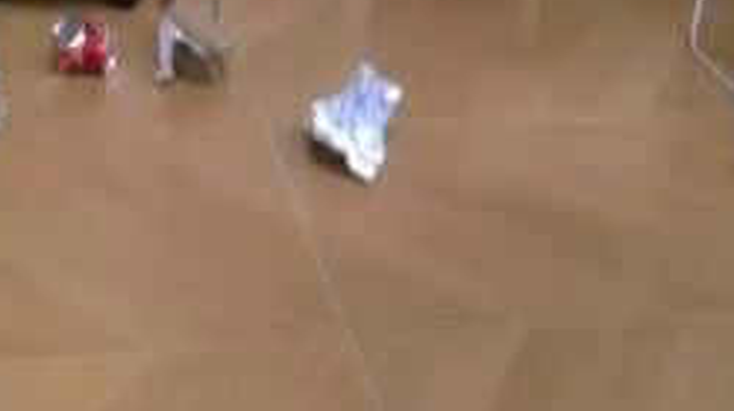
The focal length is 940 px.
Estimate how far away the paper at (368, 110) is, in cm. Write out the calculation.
Physical size ≈ 12.8 cm
Endpoints: (329, 159), (392, 82)
Size in pixels = sqrt((392 - 329)^2 + (159 - 82)^2) = 99 px
Distance = focal length * physical size / size in pixels = 940 * 12.8 / 99 = 121.5 cm
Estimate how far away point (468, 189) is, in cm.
123.2
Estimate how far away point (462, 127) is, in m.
1.369
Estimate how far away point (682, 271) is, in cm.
113.4
